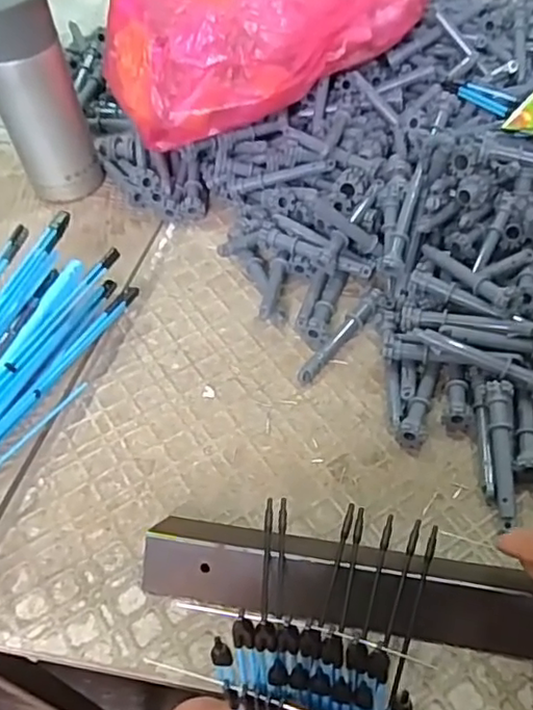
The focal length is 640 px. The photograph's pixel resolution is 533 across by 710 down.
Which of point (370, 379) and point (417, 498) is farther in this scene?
point (370, 379)

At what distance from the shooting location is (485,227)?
49.9 cm

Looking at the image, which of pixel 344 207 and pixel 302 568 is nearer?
pixel 302 568

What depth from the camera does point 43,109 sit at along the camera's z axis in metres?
0.582

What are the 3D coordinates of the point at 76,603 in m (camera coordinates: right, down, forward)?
(-0.110, 0.146, 0.375)

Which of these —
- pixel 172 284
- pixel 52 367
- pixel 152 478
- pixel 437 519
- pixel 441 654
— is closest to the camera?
pixel 441 654

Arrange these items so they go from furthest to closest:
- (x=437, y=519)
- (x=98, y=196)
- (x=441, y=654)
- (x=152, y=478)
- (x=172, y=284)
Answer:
(x=98, y=196), (x=172, y=284), (x=152, y=478), (x=437, y=519), (x=441, y=654)

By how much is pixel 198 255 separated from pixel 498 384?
0.289 m

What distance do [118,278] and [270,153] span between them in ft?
0.566

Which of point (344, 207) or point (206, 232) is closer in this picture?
point (344, 207)

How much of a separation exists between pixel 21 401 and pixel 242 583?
0.696ft

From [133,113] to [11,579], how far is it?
1.329 ft

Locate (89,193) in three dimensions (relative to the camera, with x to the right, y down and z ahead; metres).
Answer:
(-0.166, -0.151, 0.643)

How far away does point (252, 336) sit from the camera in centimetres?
50.1

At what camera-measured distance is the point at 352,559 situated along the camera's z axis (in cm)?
34.2

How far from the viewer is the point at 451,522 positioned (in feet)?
1.237

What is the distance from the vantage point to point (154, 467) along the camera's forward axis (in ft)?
1.418

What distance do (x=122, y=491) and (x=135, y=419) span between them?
5.8 centimetres

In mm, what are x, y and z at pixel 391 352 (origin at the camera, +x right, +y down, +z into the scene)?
(87, -1, 435)

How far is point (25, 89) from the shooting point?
56.6cm

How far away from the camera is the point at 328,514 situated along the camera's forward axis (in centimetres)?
39.4

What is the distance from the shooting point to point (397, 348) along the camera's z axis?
435 mm

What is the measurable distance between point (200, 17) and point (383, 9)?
0.163 meters
